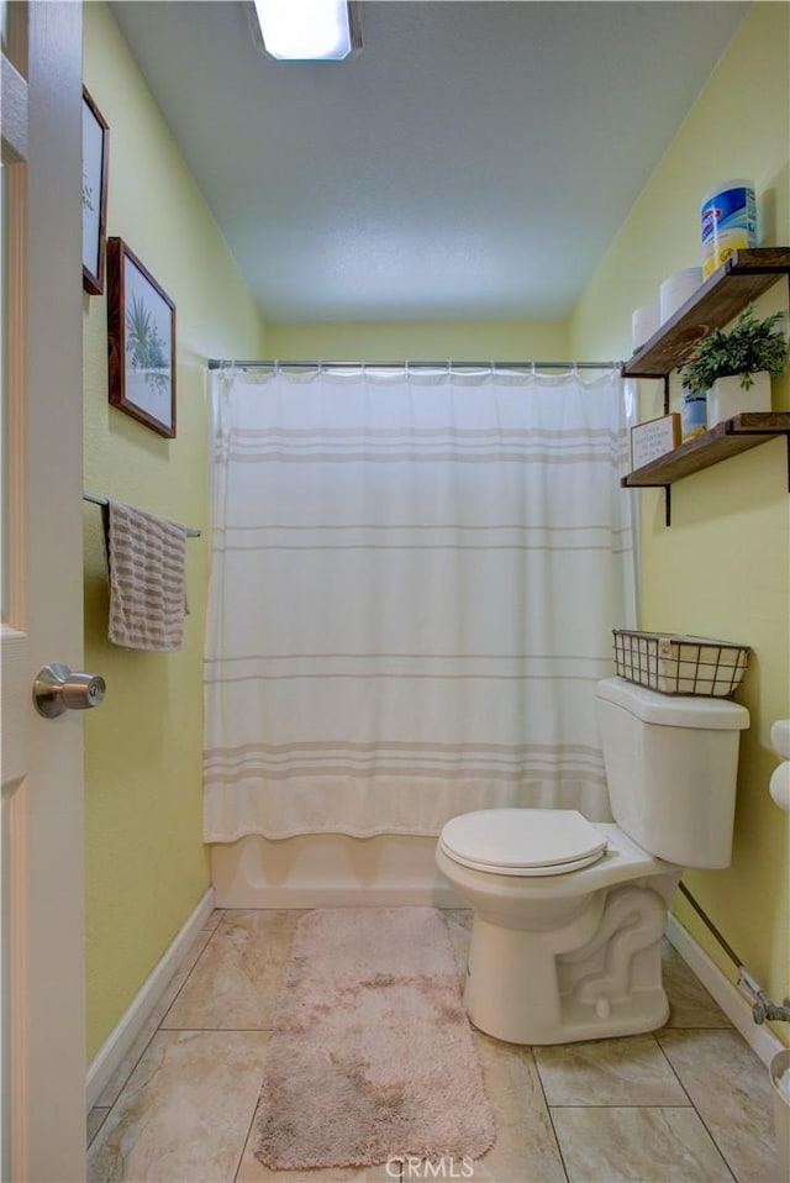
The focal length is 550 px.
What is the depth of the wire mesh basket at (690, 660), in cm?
135.6
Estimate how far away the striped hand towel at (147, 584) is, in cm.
132.5
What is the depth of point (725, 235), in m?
1.200
